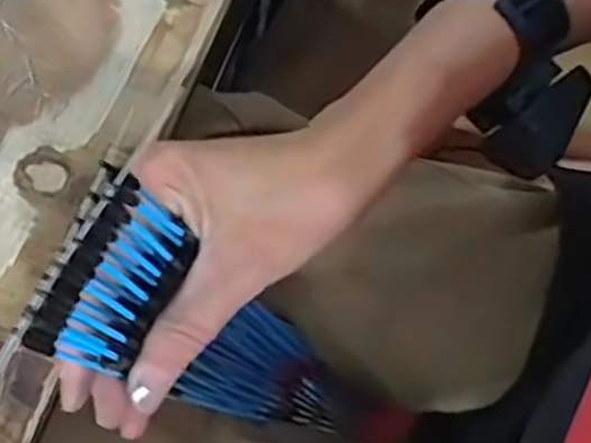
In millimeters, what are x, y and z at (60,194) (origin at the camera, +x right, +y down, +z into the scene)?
(-103, -12, 333)

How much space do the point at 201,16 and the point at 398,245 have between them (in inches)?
6.70

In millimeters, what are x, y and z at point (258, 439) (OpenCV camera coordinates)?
(-22, 113, 434)

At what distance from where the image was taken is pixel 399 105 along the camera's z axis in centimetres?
32.4

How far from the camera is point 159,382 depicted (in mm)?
271

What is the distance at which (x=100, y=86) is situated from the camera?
13.56 inches

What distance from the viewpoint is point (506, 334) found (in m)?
0.47

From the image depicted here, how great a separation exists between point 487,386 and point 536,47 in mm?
203

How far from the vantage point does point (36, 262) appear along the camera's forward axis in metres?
0.33

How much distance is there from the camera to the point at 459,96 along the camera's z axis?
1.080 ft

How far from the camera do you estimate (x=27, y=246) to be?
32.7 cm

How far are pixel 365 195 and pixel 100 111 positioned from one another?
12.6 centimetres

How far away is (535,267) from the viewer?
0.46 m

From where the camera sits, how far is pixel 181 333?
276 mm

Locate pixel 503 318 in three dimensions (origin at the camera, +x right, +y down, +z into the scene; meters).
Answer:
(0.108, 0.050, 0.462)
